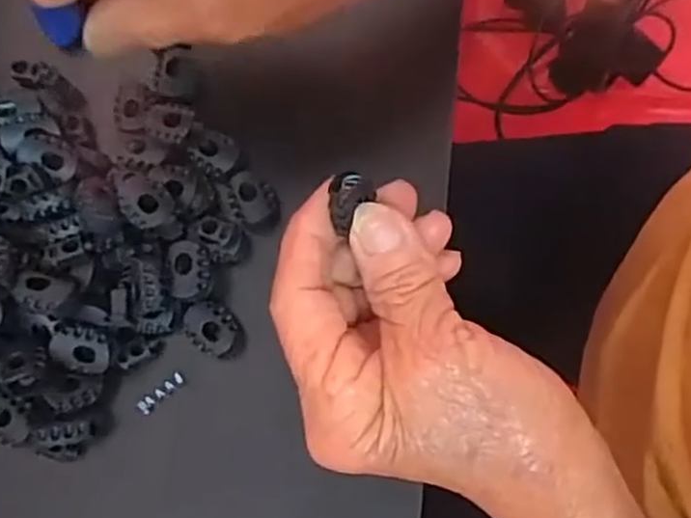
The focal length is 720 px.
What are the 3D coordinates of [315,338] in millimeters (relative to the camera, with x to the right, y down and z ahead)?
(-9, 23, 209)

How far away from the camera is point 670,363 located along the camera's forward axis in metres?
0.301

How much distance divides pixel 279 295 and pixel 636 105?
0.468 m

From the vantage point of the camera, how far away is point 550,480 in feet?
0.665

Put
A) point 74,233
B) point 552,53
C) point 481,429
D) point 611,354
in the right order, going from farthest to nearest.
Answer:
1. point 552,53
2. point 611,354
3. point 74,233
4. point 481,429

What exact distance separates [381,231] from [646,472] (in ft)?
0.558

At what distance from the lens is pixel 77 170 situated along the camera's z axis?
0.283 meters

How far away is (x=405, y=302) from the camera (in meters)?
0.213

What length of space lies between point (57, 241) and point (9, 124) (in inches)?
2.21

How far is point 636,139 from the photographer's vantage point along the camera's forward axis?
0.496 m

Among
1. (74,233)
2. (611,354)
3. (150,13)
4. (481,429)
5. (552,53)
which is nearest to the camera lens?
(481,429)

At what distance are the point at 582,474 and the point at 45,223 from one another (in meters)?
0.205

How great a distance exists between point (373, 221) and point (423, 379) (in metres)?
0.053

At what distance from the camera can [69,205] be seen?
27.4 centimetres

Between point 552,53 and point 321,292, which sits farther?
point 552,53

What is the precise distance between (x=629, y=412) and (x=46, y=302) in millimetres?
244

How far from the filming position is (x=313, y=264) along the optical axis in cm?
21.9

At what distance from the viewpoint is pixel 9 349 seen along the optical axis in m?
0.265

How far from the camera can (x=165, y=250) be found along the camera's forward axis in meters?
0.273

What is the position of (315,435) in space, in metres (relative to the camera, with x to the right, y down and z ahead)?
(-0.008, 0.050, 0.203)

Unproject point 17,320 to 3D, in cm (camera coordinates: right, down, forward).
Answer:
(-11.8, 2.3, 26.5)
